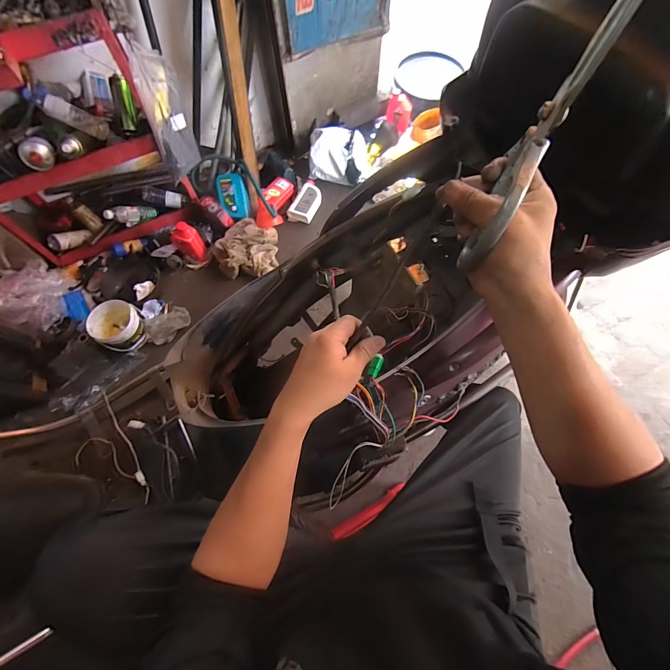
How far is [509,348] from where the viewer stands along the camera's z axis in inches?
11.91

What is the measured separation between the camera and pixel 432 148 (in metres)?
0.547

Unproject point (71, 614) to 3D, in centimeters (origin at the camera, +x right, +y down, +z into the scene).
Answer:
(-29.5, 31.4, 35.4)

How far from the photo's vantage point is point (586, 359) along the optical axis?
10.68 inches

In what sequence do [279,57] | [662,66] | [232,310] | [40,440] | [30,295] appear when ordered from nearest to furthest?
1. [662,66]
2. [232,310]
3. [40,440]
4. [30,295]
5. [279,57]

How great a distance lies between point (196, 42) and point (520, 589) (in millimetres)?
1811

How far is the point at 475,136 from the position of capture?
0.504 m

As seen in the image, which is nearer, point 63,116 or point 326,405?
point 326,405

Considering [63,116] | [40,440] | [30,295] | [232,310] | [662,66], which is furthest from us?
[30,295]

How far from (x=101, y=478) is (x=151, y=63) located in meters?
1.232

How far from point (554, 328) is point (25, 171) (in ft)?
4.947

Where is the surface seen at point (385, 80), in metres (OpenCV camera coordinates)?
(0.287, -1.444, 1.785)

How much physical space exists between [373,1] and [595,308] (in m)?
1.571

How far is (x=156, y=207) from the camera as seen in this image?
4.485ft

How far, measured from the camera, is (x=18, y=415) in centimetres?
115.9

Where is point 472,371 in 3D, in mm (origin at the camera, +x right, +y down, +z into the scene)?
(232, 61, 532)

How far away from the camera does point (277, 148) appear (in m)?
1.727

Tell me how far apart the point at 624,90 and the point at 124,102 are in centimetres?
138.2

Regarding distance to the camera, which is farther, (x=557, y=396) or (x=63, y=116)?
(x=63, y=116)

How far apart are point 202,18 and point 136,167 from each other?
0.650 meters

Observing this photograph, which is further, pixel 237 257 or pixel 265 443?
pixel 237 257

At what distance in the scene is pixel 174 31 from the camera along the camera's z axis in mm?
1153

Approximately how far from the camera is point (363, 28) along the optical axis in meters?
1.351
